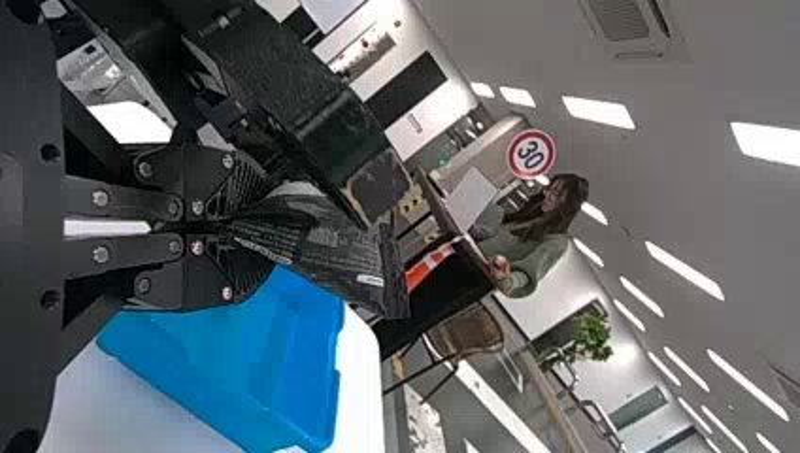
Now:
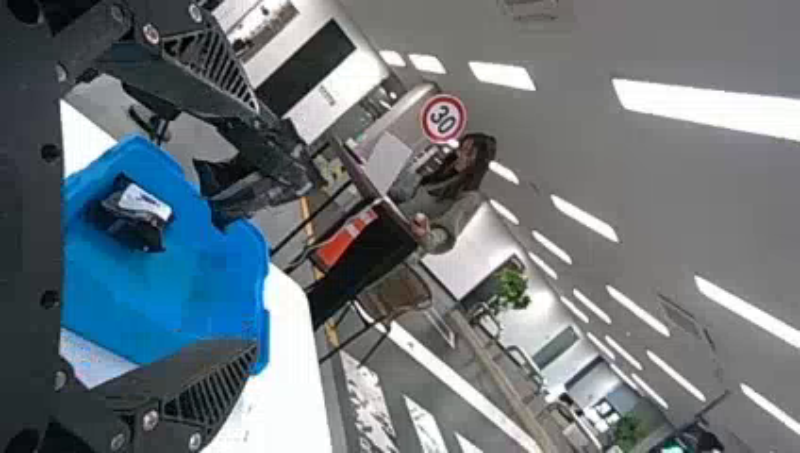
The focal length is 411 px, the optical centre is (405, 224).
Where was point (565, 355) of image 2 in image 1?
[648, 419]
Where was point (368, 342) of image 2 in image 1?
[434, 379]
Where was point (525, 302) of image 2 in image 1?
[606, 354]
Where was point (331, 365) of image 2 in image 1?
[393, 397]
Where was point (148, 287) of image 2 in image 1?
[229, 336]
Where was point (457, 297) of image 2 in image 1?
[529, 337]
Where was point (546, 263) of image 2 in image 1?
[632, 312]
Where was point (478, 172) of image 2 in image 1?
[566, 215]
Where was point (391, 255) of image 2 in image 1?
[468, 293]
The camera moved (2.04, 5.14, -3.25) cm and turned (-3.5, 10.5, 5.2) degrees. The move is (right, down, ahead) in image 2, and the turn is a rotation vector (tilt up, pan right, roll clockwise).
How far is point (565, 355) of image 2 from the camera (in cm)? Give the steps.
In image 1: (648, 419)
Lens distortion: small
With the camera's turn undone = (648, 419) rotated by (3.5, -10.5, -5.2) degrees = (564, 357)
Parallax in y = 357 - 355 = 2 px, too small to triangulate
Estimated depth: about 722.2 cm
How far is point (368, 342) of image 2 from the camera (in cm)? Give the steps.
In image 1: (434, 379)
Lens distortion: small
With the camera's turn undone = (434, 379) rotated by (3.5, -10.5, -5.2) degrees = (371, 351)
Parallax in y = 351 - 342 = 9 px, too small to triangulate
Estimated depth: about 339.2 cm
